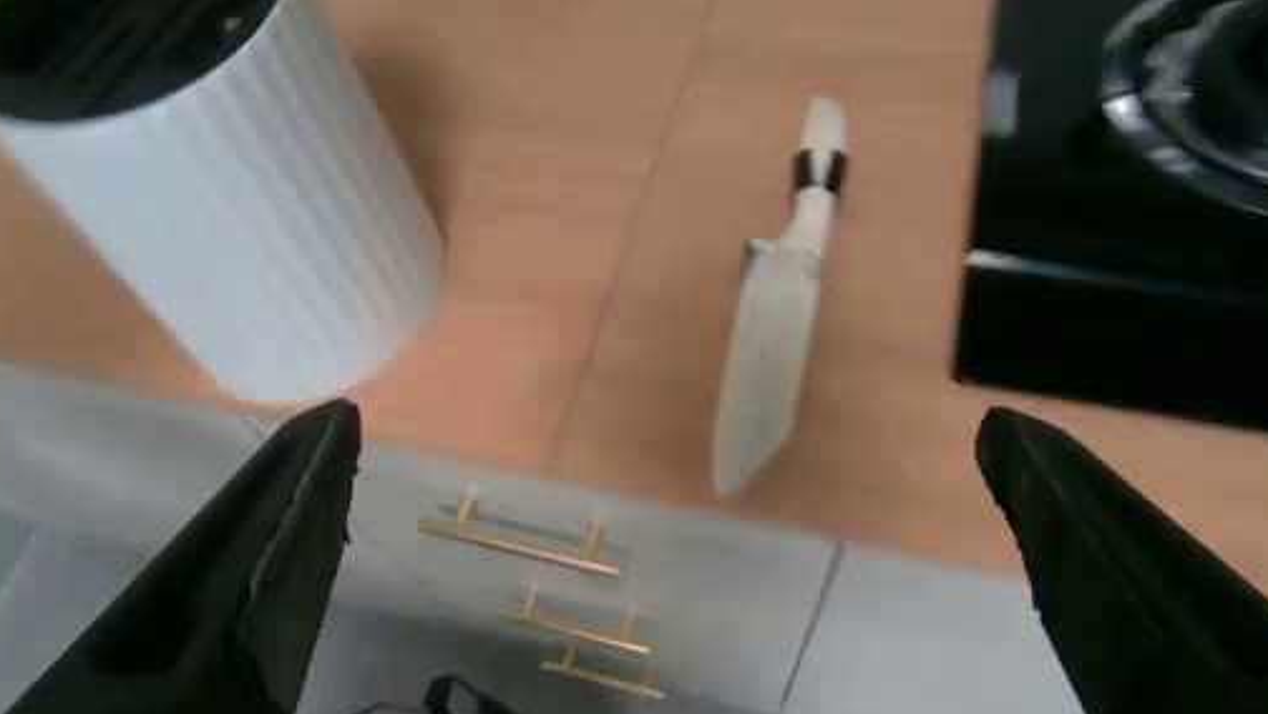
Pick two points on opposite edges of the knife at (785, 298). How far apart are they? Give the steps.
Physical size: about 4.0 cm
Edge pixels: (740, 290), (816, 305)
Size in pixels = sqrt((816 - 740)^2 + (305 - 290)^2) = 77 px
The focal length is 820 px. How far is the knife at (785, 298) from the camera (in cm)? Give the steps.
Depth = focal length * physical size / size in pixels = 820 * 4.0 / 77 = 42.6 cm
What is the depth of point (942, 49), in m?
0.49
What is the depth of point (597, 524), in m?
0.52
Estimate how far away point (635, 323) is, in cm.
43.3
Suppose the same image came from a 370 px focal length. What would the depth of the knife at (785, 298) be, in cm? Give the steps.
Depth = focal length * physical size / size in pixels = 370 * 4.0 / 77 = 19.2 cm
